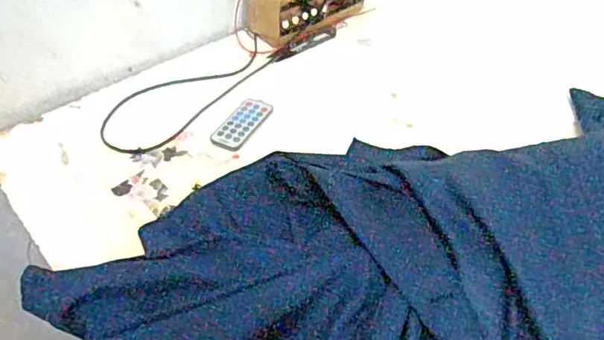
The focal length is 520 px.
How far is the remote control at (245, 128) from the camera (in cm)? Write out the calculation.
Edges: (262, 101), (219, 147)
Physical span parallel to the image plane ≈ 7.5 cm
Span in the image = √((262 - 219)² + (147 - 101)²) = 63 px
Distance = focal length × physical span / span in the image = 520 × 7.5 / 63 = 61.9 cm
